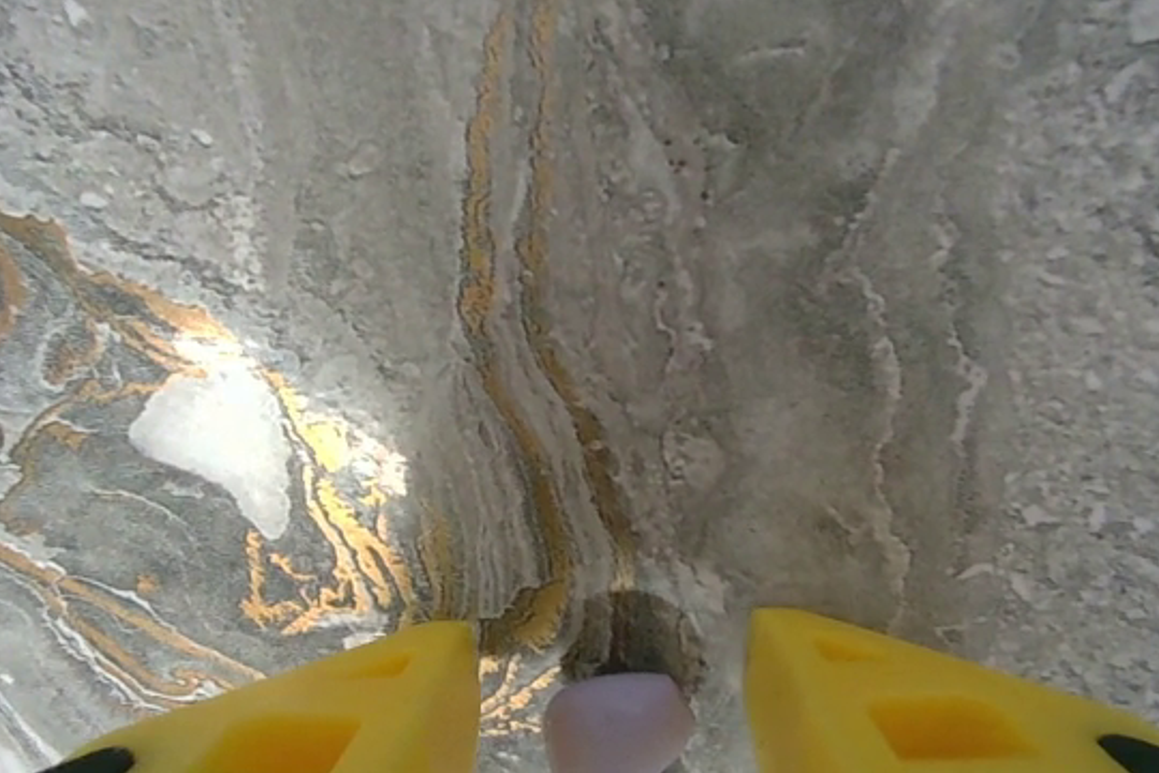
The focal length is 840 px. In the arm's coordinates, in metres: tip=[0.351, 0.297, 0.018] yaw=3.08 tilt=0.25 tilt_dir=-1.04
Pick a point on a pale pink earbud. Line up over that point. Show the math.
Pale pink earbud: at (617, 733)
Where the gripper would land: (615, 641)
Error right in the image ≈ 0.000 m
Error up in the image ≈ -0.005 m
Image right, in the arm's axes = (cos(yaw), sin(yaw)) = (cos(3.08), sin(3.08)) = (-0.998, 0.062)
Image up, in the arm's axes = (-sin(yaw), cos(yaw)) = (-0.062, -0.998)
Move = error right × image right + error up × image up = 0.000 × (-0.998, 0.062) + (-0.005) × (-0.062, -0.998) = (0.000, 0.005) m
Goal = tip + move = (0.351, 0.297) + (0.000, 0.005) = (0.351, 0.302) m
Distance to move = √(0.000² + 0.005²) = 0.005 m
Lined up to begin with (within 0.02 m)? 0.005 < 0.02, so yes
